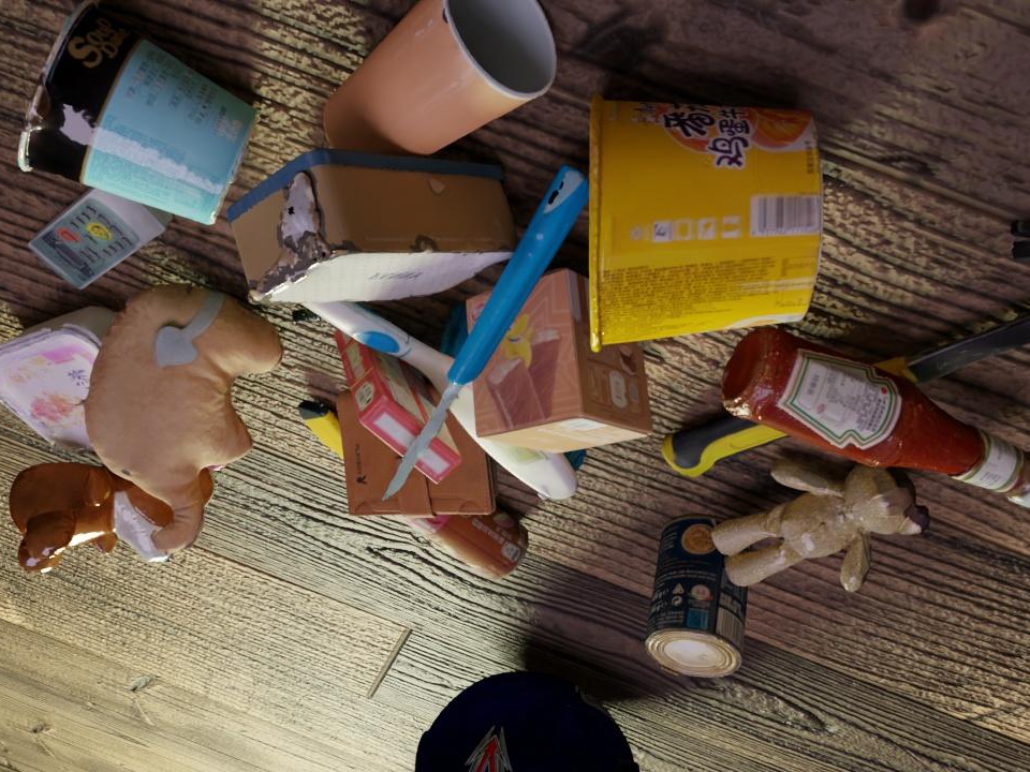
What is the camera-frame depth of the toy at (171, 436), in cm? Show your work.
Opposite edges: (276, 331), (154, 546)
Physical span parallel to the image plane ≈ 19.8 cm
Apparent span = sqrt((276 - 154)^2 + (546 - 331)^2) = 247 px
Focal length ≈ 980 px
Distance = focal length * physical span / apparent span = 980 * 19.8 / 247 = 78.6 cm
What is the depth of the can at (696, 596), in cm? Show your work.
Opposite edges: (706, 516), (690, 676)
Physical span parallel to the image plane ≈ 13.1 cm
Apparent span = sqrt((706 - 690)^2 + (676 - 516)^2) = 161 px
Distance = focal length * physical span / apparent span = 980 * 13.1 / 161 = 79.7 cm
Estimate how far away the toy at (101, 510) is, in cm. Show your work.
Opposite edges: (13, 521), (171, 508)
Physical span parallel to the image plane ≈ 15.1 cm
Apparent span = sqrt((171 - 13)^2 + (521 - 508)^2) = 159 px
Distance = focal length * physical span / apparent span = 980 * 15.1 / 159 = 93.1 cm
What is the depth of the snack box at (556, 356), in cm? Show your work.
Opposite edges: (561, 269), (561, 452)
Physical span parallel to the image plane ≈ 11.8 cm
Apparent span = 452 - 269 = 183 px
Distance = focal length * physical span / apparent span = 980 * 11.8 / 183 = 63.2 cm
